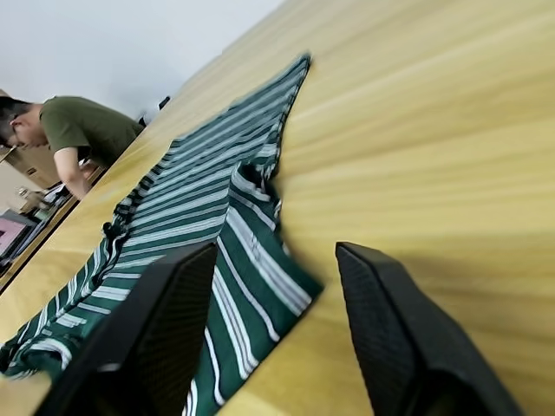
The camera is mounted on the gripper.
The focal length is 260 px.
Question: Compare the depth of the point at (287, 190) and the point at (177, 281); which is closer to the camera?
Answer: the point at (177, 281)

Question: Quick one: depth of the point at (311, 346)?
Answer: 119 millimeters

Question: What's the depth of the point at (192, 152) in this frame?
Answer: 398 millimeters

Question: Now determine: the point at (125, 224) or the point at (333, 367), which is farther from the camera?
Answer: the point at (125, 224)

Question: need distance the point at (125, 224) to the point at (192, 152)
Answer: 142 millimeters

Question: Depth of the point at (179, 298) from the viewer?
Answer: 70 millimeters

